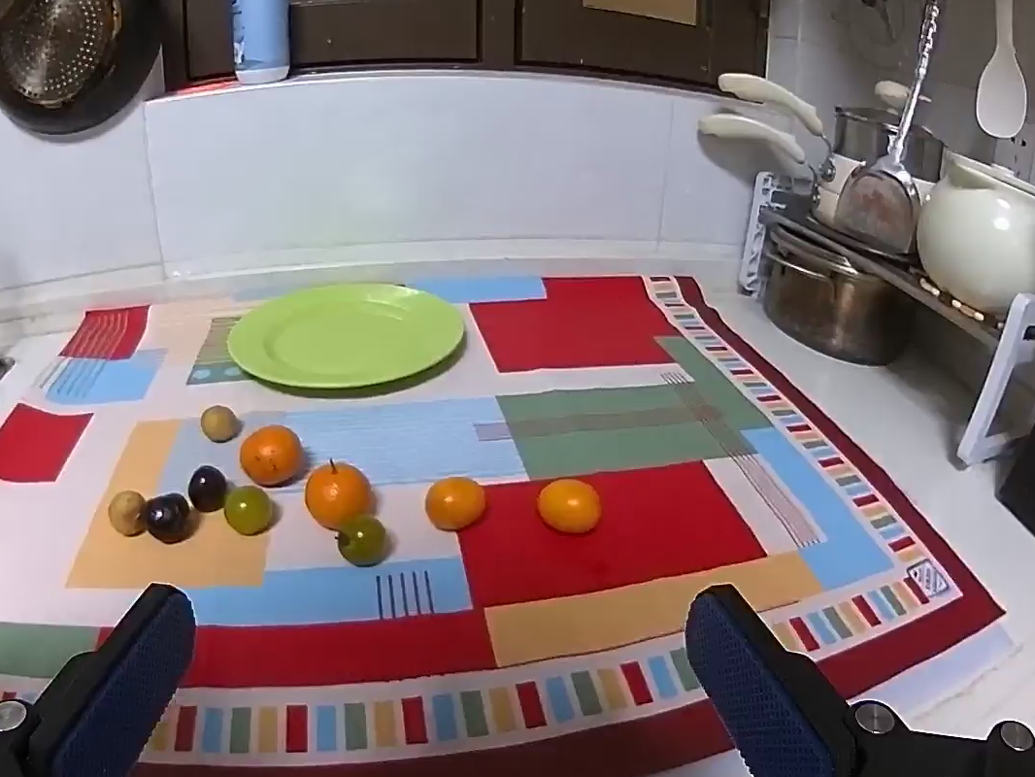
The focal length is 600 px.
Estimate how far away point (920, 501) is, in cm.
35.3
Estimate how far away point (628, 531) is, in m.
0.347
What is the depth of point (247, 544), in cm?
33.5
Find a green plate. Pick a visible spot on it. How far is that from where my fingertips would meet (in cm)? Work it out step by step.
Where the fingertips would meet: at (445, 575), depth ≈ 12.9 cm
Green plate: at (348, 336), depth ≈ 56.3 cm
Ahead = object depth − fingertip depth = 56.3 − 12.9 = 43.4 cm
Right of the fingertips ≈ -8.9 cm
Down from the fingertips ≈ -10.7 cm
Total distance = √(ahead² + right² + down²) = √(43.4² + (-8.9)² + (-10.7)²) = 45.6 cm
